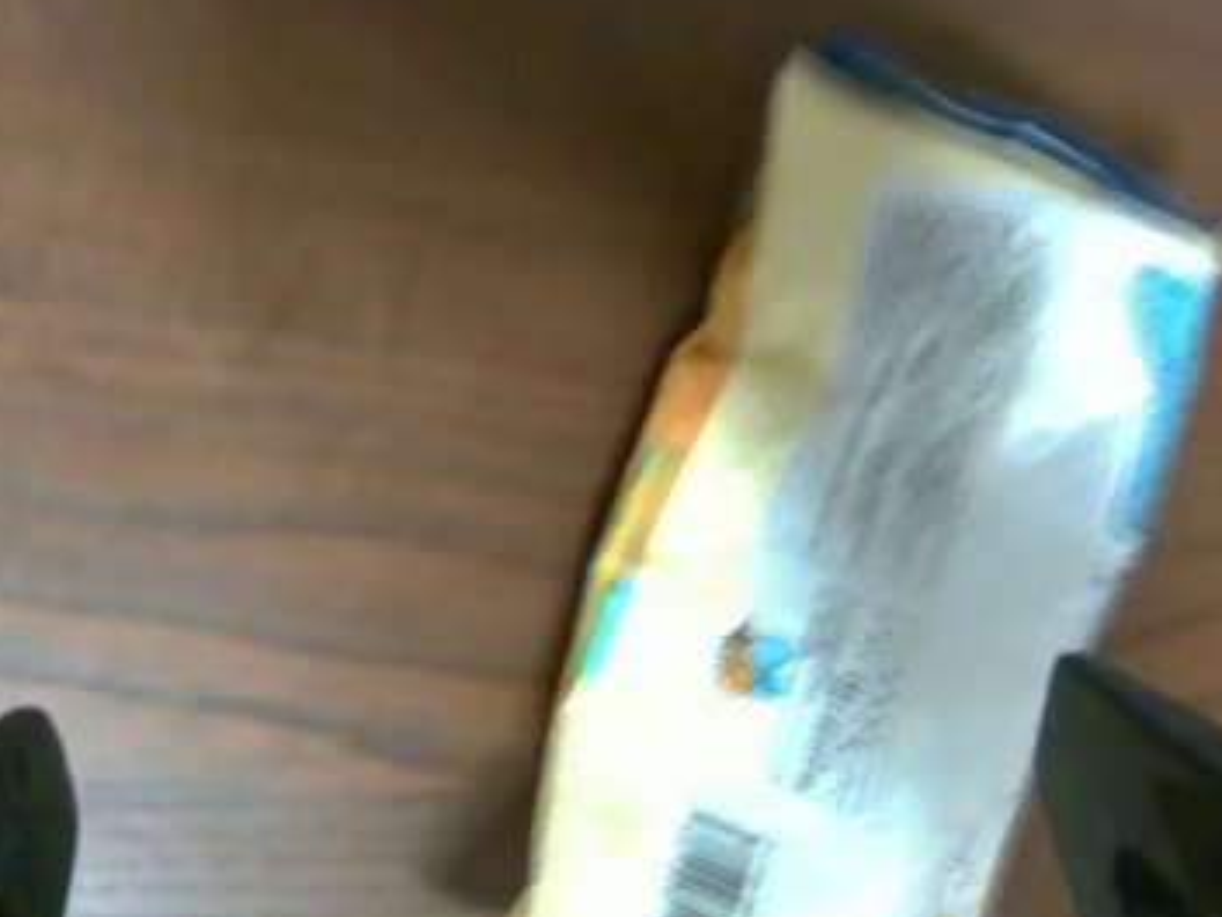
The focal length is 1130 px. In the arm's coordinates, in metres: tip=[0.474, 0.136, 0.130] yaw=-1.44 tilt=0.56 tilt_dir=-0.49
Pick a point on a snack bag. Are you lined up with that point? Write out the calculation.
Snack bag: at (897, 463)
Where the gripper would land: (289, 551)
Offset right in the picture ≈ 0.112 m
Offset up in the picture ≈ 0.019 m
Picture right, in the arm's axes = (cos(yaw), sin(yaw)) = (cos(-1.44), sin(-1.44)) = (0.130, -0.991)
Picture up, in the arm's axes = (-sin(yaw), cos(yaw)) = (0.991, 0.130)
Move = offset right * picture right + offset up * picture up = 0.112 * (0.130, -0.991) + 0.019 * (0.991, 0.130) = (0.033, -0.109) m
Target = tip + move = (0.474, 0.136) + (0.033, -0.109) = (0.507, 0.027) m
Length of the move = sqrt(0.033^2 + (-0.109)^2) = 0.114 m
Lined up (within 0.02 m)? 0.114 >= 0.02, so no
